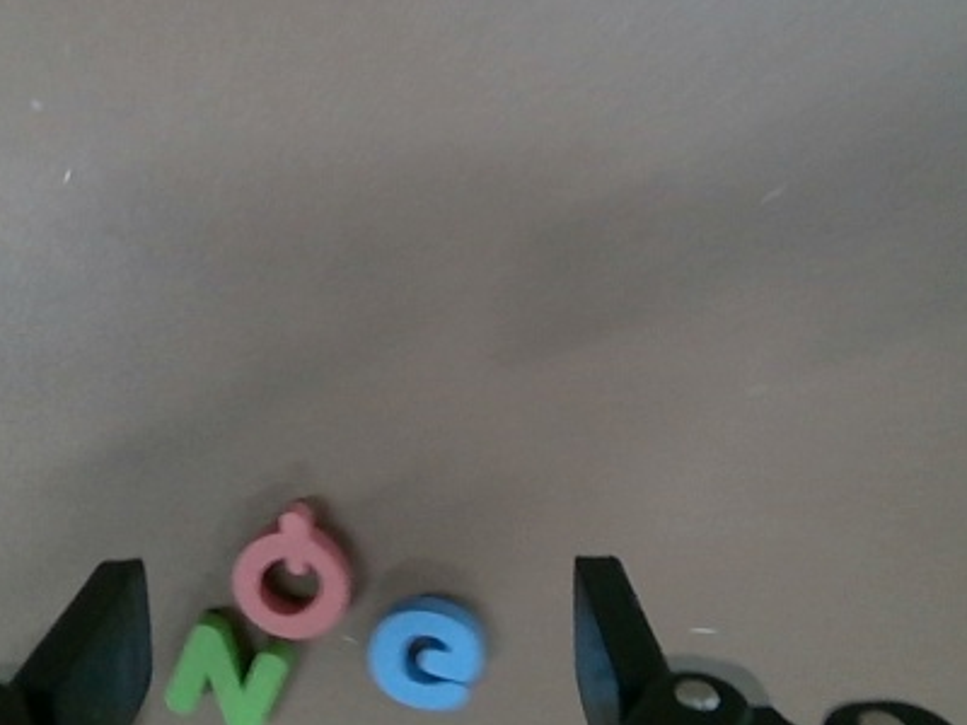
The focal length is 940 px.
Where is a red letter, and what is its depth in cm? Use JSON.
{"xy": [288, 571], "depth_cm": 27.0}
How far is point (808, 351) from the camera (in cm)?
24.5
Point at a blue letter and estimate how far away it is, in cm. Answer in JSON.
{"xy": [426, 653], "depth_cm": 26.5}
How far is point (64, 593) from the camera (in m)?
0.278
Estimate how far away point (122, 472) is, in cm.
26.8
